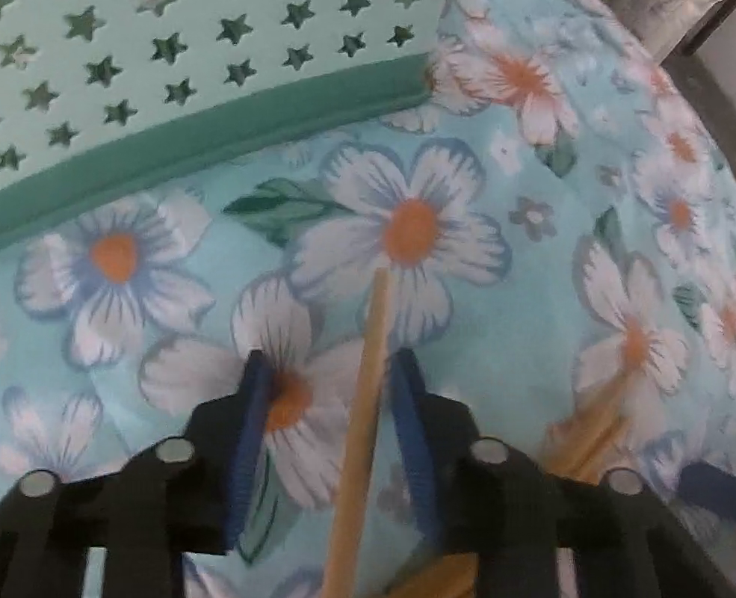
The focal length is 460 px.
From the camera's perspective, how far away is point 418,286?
0.425ft

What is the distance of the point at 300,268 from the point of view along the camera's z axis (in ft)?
0.402

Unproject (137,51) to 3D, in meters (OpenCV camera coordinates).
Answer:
(-0.056, -0.060, 0.090)

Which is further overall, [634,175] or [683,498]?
[634,175]

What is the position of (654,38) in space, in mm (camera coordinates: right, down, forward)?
(793, -661, 907)

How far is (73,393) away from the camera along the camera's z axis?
0.106 m

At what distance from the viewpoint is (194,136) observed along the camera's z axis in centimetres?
12.3

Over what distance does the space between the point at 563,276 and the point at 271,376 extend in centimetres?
9.7

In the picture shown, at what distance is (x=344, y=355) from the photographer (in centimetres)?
12.0

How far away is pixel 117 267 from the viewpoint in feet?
0.381

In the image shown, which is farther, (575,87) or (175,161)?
(575,87)

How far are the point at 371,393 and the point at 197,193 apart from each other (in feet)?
0.248

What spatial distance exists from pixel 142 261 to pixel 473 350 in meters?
0.097

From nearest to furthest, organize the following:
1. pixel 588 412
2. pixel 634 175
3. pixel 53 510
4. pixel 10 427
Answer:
pixel 53 510, pixel 10 427, pixel 588 412, pixel 634 175

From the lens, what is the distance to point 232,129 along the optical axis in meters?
0.127

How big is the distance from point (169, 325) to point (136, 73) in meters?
0.067

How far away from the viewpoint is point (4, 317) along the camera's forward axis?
107 millimetres

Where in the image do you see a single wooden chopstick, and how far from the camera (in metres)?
(357, 461), 0.107 metres
